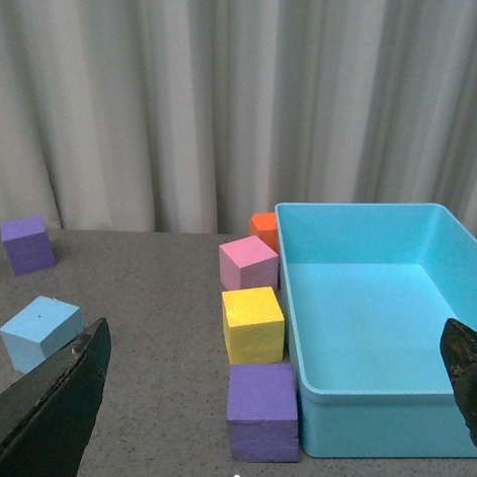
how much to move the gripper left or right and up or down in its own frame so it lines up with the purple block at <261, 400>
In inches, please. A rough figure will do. The alignment correction needed for the purple block at <261, 400> in the end effector's frame is 1 in to the right and 9 in down.
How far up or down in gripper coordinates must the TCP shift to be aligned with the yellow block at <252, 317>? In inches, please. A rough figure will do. The up/down move of the end effector in its own frame that lines it up with the yellow block at <252, 317> is 9 in down.
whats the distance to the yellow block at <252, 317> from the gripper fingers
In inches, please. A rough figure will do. About 13 in from the yellow block at <252, 317>.
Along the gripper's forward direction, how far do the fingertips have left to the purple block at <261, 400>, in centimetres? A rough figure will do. Estimated 15 cm.
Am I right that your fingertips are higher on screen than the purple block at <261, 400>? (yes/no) Yes.
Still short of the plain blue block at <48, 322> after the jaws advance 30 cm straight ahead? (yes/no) No.
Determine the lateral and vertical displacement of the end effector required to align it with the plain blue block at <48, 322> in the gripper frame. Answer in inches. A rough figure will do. Move 8 in to the left and 9 in down.
